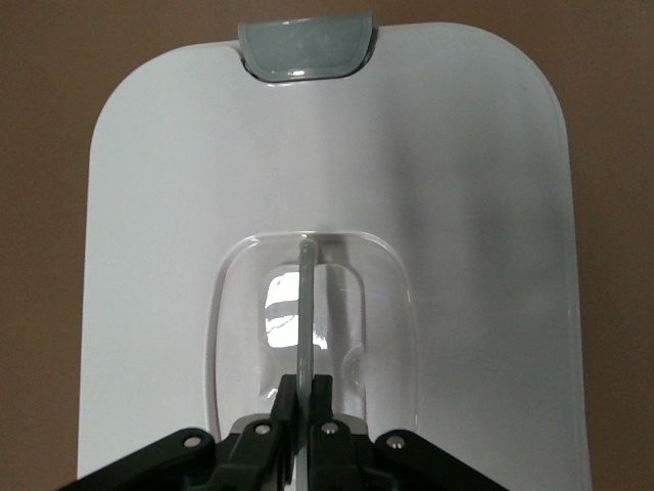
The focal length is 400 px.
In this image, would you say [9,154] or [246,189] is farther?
[9,154]

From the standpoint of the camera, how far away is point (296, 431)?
13.9cm

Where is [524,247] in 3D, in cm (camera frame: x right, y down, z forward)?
(12.8, -0.2, 25.9)

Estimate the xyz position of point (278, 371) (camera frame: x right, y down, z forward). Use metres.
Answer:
(-0.032, 0.076, 0.247)

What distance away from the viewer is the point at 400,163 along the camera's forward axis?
0.883 ft

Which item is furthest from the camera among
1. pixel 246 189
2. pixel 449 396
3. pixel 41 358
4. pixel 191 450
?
pixel 41 358

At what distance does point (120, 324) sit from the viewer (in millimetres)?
271

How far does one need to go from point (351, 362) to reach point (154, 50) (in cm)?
32.4

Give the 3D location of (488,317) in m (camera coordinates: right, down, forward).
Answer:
(0.101, 0.043, 0.252)

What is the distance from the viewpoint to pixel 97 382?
0.26 metres

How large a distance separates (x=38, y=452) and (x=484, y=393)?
0.38 m

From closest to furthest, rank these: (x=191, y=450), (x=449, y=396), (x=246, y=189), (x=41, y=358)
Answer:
(x=191, y=450), (x=449, y=396), (x=246, y=189), (x=41, y=358)

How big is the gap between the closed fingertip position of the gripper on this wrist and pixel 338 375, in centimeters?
8.3

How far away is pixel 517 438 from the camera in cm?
24.1

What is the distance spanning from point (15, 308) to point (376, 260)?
33.0cm

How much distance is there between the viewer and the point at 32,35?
0.37 metres

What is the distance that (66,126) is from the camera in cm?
35.9

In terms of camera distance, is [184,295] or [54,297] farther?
[54,297]

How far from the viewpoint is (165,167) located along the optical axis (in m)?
0.29

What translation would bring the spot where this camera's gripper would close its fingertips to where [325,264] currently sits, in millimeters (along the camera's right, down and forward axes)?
(7, -53, 96)

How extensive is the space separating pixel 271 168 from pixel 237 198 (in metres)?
0.03

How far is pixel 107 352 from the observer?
267 millimetres

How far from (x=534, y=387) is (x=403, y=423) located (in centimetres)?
8.6

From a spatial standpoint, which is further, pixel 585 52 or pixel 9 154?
pixel 9 154

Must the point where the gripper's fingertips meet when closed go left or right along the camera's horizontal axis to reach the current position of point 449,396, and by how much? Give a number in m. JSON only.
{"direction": "right", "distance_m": 0.085}

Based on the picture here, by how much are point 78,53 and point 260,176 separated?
0.788 feet

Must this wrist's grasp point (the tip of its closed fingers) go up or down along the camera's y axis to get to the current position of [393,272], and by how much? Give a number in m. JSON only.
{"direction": "up", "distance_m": 0.047}
